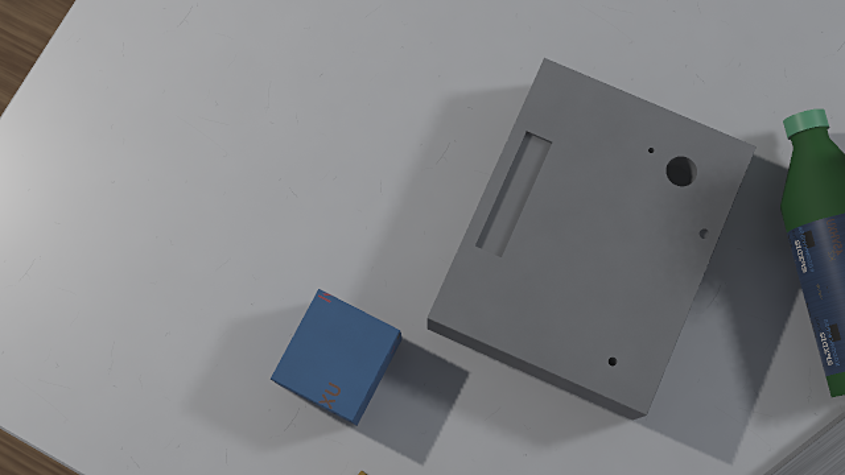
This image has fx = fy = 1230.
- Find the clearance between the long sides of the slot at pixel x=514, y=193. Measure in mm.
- 20 mm
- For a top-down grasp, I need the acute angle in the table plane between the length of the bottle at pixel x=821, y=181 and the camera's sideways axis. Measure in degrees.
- 78 deg
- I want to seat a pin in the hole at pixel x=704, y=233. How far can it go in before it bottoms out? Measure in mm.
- 4 mm
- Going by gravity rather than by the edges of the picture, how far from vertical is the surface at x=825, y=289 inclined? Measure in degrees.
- 38 deg
